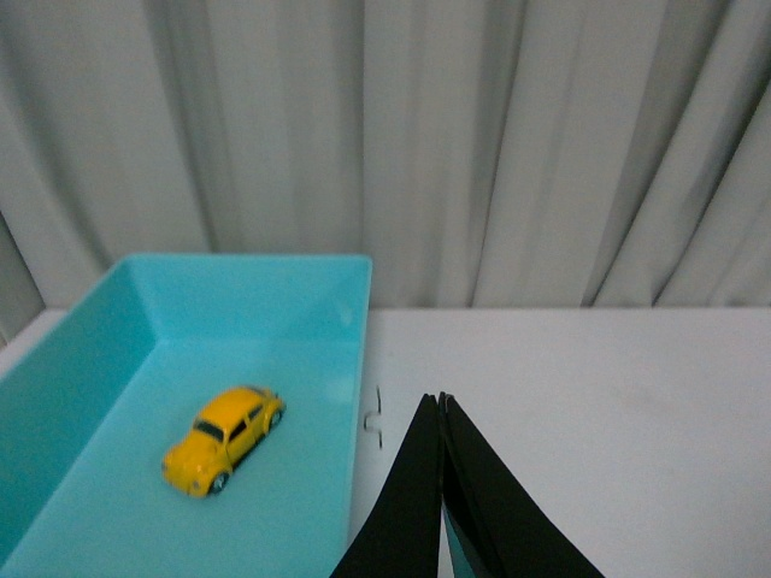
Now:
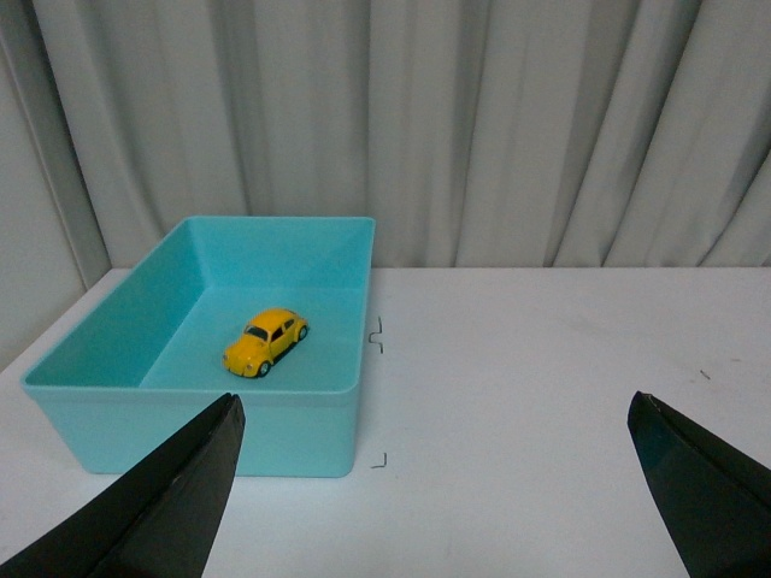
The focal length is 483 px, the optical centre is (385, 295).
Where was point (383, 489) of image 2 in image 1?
hidden
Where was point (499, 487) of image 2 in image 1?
hidden
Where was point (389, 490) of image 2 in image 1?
hidden
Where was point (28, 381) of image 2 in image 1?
out of view
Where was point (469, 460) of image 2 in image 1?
hidden
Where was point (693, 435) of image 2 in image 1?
on the gripper
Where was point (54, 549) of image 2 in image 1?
on the gripper
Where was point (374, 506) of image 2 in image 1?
hidden
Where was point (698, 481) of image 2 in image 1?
on the gripper
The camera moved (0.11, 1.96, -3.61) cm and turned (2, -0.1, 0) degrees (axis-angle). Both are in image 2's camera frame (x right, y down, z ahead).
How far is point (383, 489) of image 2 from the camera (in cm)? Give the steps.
Match in image 1: hidden, so can't triangulate
Estimated depth ≈ 38.0 cm
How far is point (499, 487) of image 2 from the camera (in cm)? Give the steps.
Match in image 1: hidden, so can't triangulate
Estimated depth ≈ 38.5 cm
